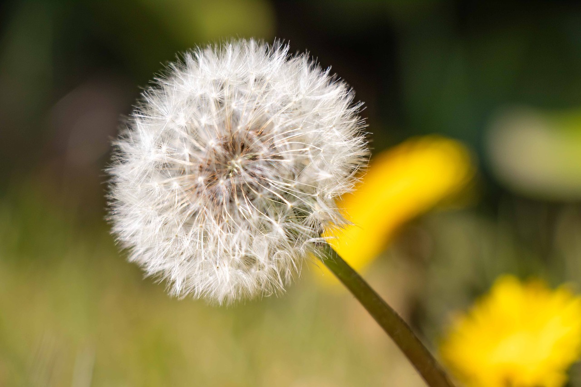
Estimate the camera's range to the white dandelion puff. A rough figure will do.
120 millimetres

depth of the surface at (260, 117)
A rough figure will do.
123 millimetres

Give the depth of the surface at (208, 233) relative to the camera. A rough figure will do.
120 millimetres

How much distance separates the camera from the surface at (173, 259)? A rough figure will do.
123 millimetres

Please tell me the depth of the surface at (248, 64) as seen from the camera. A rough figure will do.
129 millimetres

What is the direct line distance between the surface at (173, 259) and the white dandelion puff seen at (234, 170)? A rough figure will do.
18 millimetres

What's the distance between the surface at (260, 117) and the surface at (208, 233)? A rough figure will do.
21 millimetres

